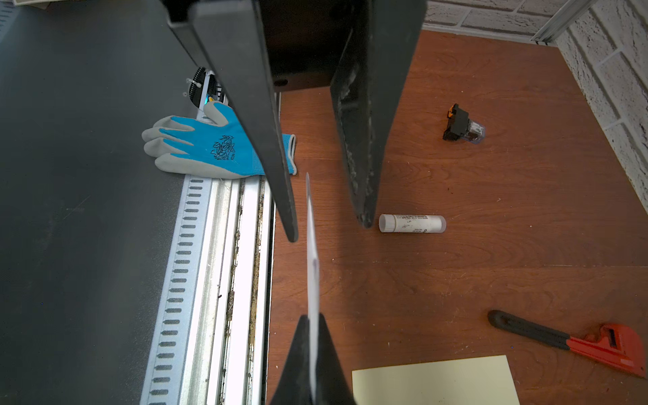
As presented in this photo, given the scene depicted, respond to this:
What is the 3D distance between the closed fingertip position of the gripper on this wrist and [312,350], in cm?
2.3

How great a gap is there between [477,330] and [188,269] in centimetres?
40.9

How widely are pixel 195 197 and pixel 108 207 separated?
114mm

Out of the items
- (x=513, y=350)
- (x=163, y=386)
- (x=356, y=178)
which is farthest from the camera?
(x=513, y=350)

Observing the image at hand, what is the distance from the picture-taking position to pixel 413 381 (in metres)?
0.289

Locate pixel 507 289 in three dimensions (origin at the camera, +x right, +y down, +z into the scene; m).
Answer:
(0.303, 0.132, 0.348)

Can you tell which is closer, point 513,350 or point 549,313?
point 513,350

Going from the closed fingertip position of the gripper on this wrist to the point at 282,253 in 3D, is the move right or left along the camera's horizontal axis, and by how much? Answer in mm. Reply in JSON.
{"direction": "left", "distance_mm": 39}

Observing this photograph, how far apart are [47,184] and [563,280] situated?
788mm

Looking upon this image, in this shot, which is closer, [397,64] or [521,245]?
[397,64]

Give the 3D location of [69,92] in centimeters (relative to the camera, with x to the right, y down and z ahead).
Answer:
(-39.3, -16.1, 37.0)

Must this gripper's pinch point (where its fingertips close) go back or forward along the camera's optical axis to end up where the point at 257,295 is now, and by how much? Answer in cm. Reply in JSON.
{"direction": "forward", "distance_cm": 21.2}

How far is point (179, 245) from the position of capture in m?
0.312

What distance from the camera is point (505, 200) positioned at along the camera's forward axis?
1.329ft

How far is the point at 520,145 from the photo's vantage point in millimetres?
455

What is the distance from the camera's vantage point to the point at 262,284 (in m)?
0.310

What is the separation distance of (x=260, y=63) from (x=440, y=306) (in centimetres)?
37.7

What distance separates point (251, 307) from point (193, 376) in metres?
0.090

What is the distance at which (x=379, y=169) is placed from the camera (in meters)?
0.090

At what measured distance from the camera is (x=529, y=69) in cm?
54.5

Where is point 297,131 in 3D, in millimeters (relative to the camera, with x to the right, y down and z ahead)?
(-23, -109, 401)

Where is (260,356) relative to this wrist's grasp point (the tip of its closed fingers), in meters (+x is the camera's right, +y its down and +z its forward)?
(-0.060, 0.134, 0.187)

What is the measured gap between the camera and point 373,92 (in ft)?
0.256

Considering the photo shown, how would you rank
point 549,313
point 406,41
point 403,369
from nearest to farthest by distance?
point 406,41 < point 403,369 < point 549,313

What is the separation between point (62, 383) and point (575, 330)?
0.673 metres

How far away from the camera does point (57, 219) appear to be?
30.3 cm

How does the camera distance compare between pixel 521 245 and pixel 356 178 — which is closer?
pixel 356 178
